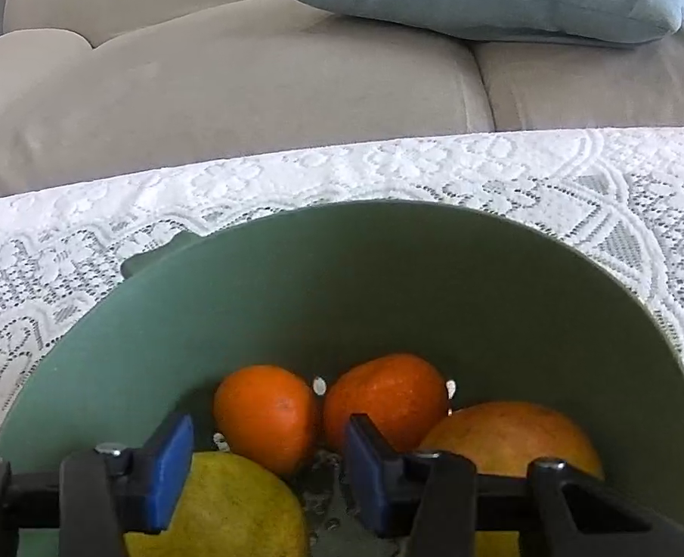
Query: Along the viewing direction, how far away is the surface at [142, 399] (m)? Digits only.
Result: 0.20
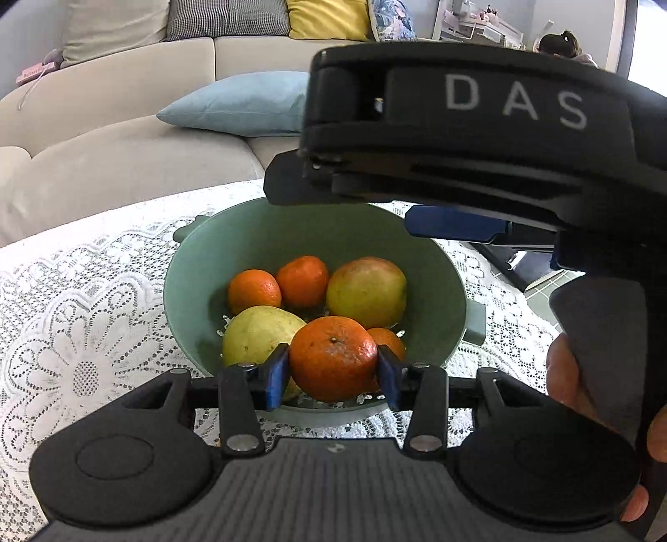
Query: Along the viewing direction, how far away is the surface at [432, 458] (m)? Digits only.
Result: 0.06
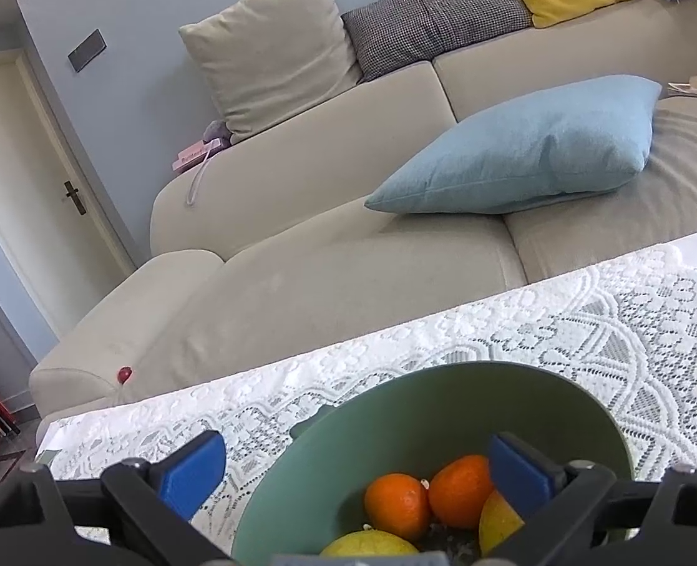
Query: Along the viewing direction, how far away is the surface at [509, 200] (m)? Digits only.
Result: 0.64
